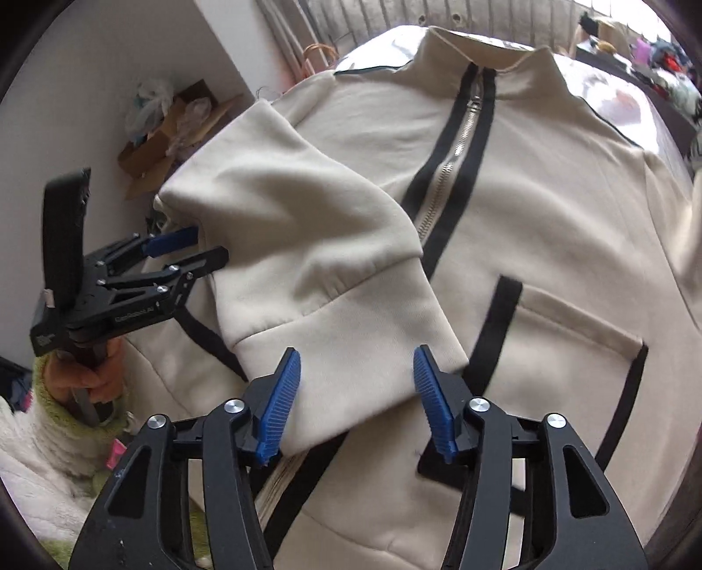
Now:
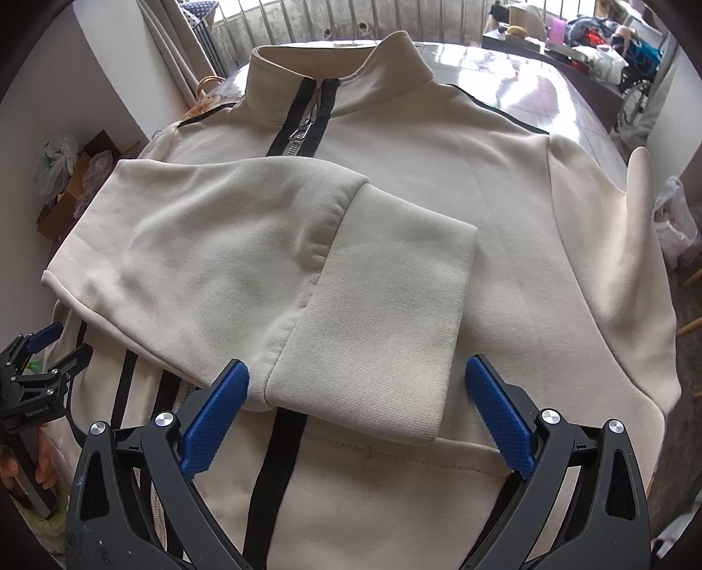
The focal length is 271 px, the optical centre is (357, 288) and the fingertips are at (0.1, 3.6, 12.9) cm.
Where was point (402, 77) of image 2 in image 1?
[548, 83]
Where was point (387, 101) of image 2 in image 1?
[537, 98]
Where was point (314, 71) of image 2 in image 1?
[476, 58]
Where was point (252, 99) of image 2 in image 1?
[426, 66]
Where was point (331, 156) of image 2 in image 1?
[505, 128]
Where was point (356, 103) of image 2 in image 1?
[515, 93]
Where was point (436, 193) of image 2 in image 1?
[580, 172]
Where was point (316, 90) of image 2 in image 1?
[477, 74]
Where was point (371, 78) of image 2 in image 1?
[523, 77]
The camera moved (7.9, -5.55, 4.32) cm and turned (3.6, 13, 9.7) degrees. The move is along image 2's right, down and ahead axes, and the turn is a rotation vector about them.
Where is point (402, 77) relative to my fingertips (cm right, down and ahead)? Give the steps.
Same point in image 1: (548, 83)
Lens distortion: too large to triangulate
Estimated depth ~ 16.9 cm
Right of the camera ~ 3.7 cm
Down from the camera ~ -17.2 cm
Offset = (right, down, depth) - fingertips = (3.7, -17.2, 16.9) - (0.1, 3.6, 12.9) = (3.6, -20.8, 4.0) cm
Between the fingers? no
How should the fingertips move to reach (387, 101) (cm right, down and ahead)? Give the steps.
Same point in image 1: (537, 98)
Lens distortion: too large to triangulate
Estimated depth ~ 18.0 cm
Right of the camera ~ 2.4 cm
Down from the camera ~ -15.2 cm
Offset = (right, down, depth) - fingertips = (2.4, -15.2, 18.0) - (0.1, 3.6, 12.9) = (2.3, -18.8, 5.1) cm
Between the fingers? no
